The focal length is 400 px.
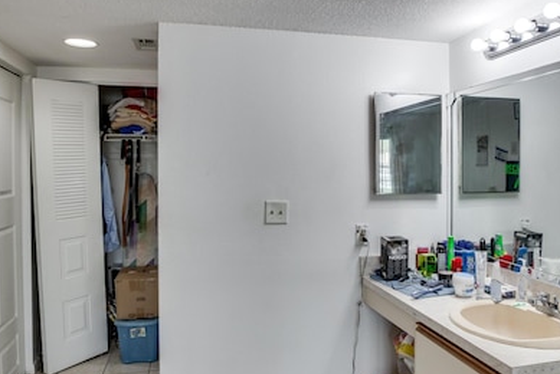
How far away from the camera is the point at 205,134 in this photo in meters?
2.04

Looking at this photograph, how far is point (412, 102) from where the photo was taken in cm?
227

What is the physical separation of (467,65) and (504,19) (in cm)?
33

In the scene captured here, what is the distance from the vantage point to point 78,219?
282cm

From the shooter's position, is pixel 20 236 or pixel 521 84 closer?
pixel 521 84

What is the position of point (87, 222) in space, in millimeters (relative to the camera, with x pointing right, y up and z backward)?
(-1399, -250, -2869)

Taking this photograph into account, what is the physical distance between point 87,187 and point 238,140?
1429mm

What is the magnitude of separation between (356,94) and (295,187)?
0.63 meters

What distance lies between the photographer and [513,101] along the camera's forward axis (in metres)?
1.91

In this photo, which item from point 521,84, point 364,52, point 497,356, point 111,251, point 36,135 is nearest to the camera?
point 497,356

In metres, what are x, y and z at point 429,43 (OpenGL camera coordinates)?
(0.88, 0.85, -2.31)

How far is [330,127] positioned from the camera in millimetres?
2176

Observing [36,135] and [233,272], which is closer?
[233,272]

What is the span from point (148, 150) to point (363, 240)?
1.96 meters

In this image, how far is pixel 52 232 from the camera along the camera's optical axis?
2.68 m

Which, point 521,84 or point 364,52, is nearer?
point 521,84

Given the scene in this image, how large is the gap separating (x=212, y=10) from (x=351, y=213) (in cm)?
127

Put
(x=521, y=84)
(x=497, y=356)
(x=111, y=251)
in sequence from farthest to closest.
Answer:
(x=111, y=251) → (x=521, y=84) → (x=497, y=356)

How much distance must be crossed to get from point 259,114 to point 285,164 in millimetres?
303

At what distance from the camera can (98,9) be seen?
1.78 meters

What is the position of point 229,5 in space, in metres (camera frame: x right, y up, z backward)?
(-0.23, 0.83, -1.76)

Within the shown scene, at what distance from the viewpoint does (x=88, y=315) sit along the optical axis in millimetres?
2918

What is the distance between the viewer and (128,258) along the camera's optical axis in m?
3.30
